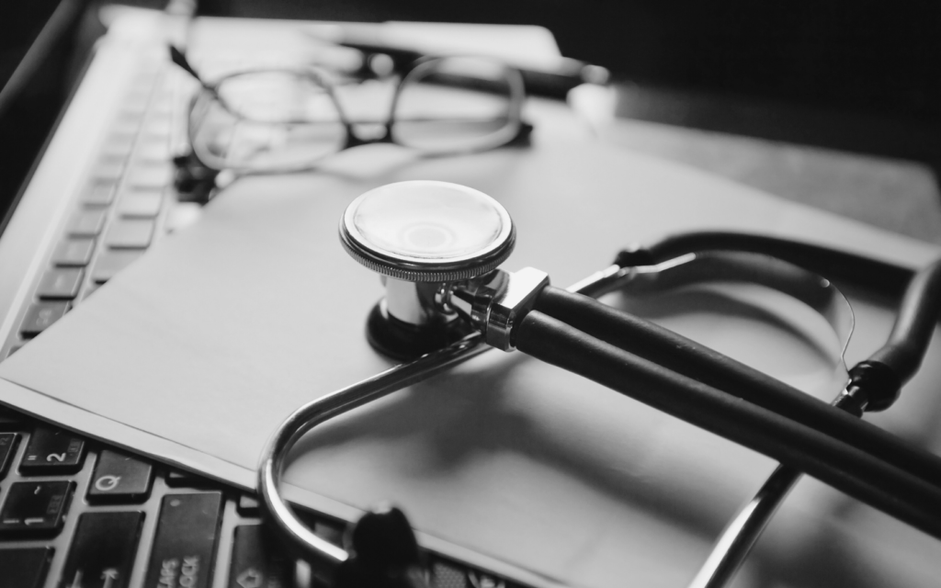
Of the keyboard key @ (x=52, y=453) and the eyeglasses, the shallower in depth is the keyboard key.
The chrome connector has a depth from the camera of 9.7 inches.
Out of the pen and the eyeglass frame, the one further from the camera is the pen.
